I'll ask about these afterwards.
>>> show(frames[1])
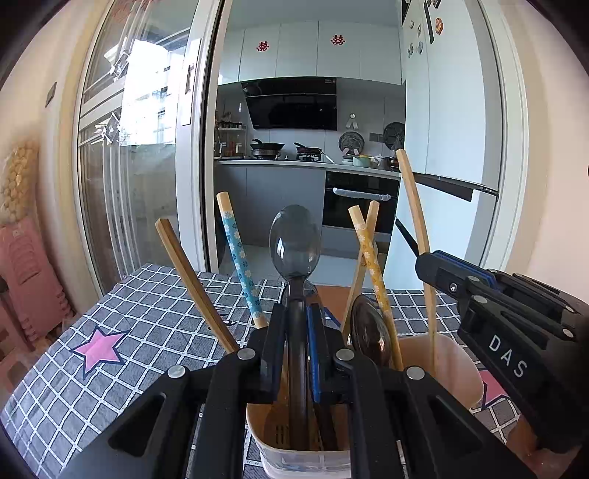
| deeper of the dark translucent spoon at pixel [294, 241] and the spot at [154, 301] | spot at [154, 301] |
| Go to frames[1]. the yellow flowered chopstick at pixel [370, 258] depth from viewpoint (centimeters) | 15.2 |
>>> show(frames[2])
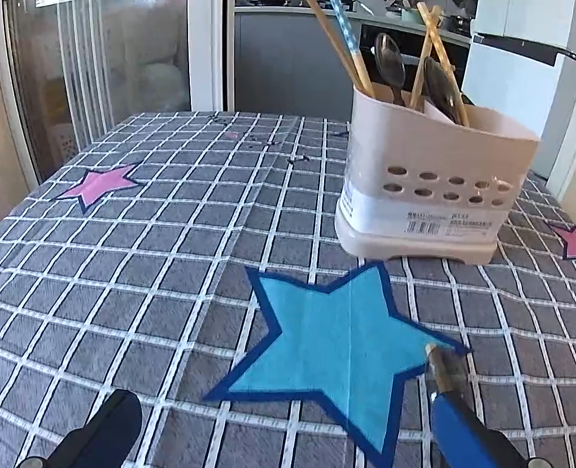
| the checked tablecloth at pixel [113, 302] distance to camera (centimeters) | 23.3 |
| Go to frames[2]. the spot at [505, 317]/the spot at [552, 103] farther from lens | spot at [552, 103] |
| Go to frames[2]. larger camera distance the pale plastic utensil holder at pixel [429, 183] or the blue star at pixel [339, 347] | pale plastic utensil holder |
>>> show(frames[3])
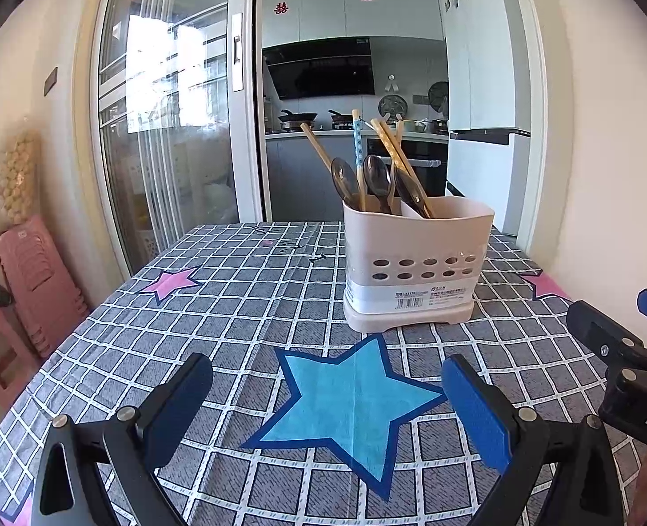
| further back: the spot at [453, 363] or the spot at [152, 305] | spot at [152, 305] |
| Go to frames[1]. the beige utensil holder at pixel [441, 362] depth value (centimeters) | 14.2 |
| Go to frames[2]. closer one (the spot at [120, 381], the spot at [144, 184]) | spot at [120, 381] |
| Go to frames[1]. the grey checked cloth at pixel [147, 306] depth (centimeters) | 35.3 |
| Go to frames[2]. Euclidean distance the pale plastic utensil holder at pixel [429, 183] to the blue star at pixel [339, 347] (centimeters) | 13.7 |
